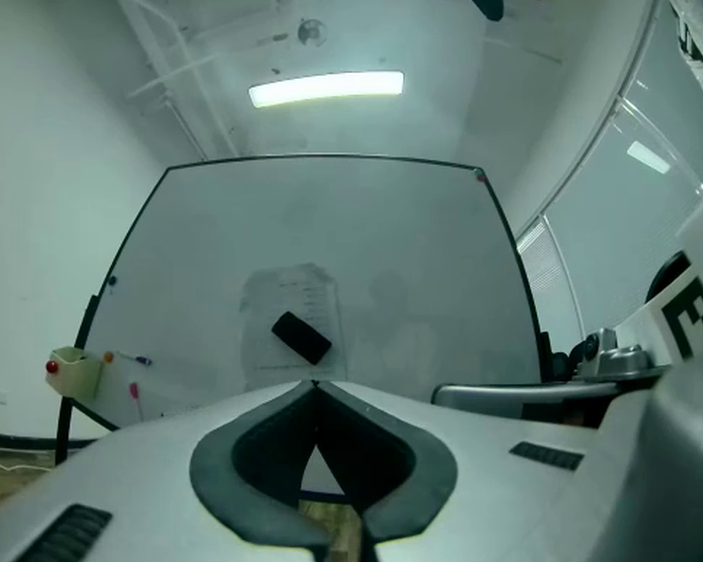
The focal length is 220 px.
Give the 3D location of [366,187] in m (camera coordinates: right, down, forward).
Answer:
(0.047, -0.268, 0.607)

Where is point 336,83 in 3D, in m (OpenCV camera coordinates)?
(-0.049, -1.403, 1.257)

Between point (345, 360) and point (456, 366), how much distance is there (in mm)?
225

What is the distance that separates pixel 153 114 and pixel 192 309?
7.955 feet

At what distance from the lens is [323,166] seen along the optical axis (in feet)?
2.091

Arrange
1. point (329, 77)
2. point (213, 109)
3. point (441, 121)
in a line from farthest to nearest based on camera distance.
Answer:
1. point (441, 121)
2. point (213, 109)
3. point (329, 77)

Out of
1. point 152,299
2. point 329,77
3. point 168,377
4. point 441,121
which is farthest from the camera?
point 441,121

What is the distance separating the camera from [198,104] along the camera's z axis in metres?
1.520

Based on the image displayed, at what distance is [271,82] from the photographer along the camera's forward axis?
3.924 ft

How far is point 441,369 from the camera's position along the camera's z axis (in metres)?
0.420

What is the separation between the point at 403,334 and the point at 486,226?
1.325 ft

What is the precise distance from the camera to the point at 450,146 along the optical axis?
7.635ft

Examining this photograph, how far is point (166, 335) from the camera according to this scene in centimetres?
39.3

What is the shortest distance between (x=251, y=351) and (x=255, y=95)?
1.833 metres

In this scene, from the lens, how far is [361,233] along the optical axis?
537mm

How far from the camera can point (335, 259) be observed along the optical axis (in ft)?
1.644

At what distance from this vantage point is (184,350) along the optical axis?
0.385 m

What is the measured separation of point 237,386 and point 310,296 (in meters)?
0.237

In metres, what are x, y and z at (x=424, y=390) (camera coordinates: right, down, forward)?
(0.144, 0.209, 0.400)

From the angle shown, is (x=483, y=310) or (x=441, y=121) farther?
(x=441, y=121)

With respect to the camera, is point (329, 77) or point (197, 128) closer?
point (329, 77)

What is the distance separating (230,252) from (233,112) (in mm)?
2465
